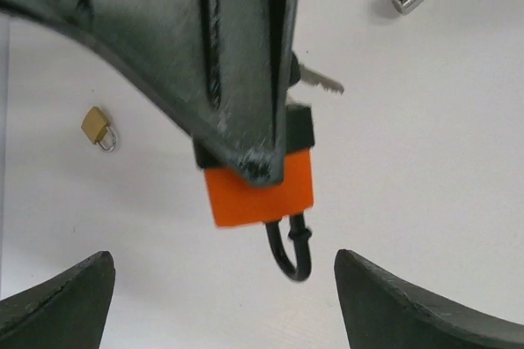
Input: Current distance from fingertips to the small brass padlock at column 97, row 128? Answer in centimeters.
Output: roughly 38.1 cm
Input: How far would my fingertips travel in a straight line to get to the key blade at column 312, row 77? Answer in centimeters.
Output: Something like 25.1 cm.
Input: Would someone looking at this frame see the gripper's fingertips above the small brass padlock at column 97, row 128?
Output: No.
